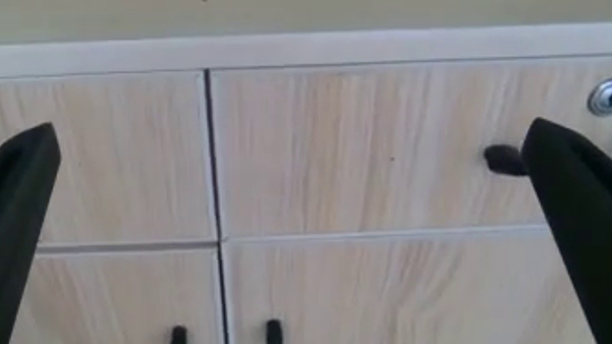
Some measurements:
The drawers @ column 402, row 165 vs the point at column 24, row 70: is the first one nearer the camera? Return JSON. Answer: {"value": false}
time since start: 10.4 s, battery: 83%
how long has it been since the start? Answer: it's been 10.4 s since the start.
Give the 3D distance separating the drawers @ column 402, row 165 and the point at column 440, row 114. I need it in centimetres. Return JSON. Answer: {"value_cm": 4.2}
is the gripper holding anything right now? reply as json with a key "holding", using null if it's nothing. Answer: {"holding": null}
Let me check the distance from the point at column 24, row 70 to the point at column 339, row 171. I need it in centimetres. Return JSON. Answer: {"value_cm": 19.1}
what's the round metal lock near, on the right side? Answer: it's on the upper right panel, above and to the right of a dark handle.
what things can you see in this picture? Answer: there's a light wood-grain cabinet with several panels, some dark handles, a round metal lock and two black gripper fingers.
